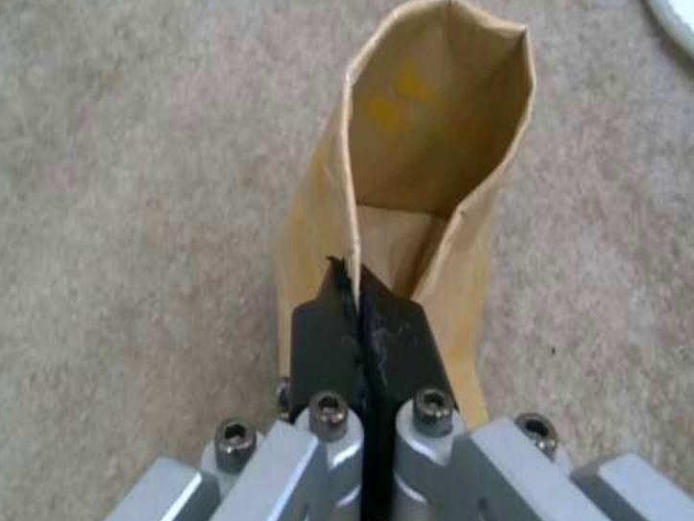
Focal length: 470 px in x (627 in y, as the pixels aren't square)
The distance between the lens and the carpet at pixel (192, 321) is 18.7 cm.
Between the point at (313, 19) and the point at (130, 294), the more distant from the lens is the point at (313, 19).
Comparing the point at (551, 10) and the point at (285, 4), the smaller distance from the camera belongs to the point at (285, 4).
